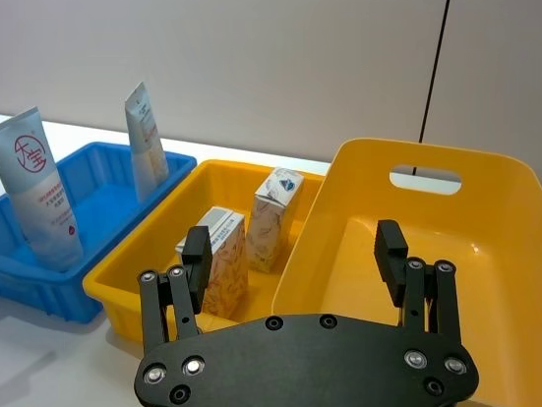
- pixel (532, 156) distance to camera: 19.6 inches.
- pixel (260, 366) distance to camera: 4.3 inches.
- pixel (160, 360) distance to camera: 4.5 inches.
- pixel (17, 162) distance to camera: 13.7 inches.
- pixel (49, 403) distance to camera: 12.8 inches.
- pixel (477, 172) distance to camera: 17.2 inches.
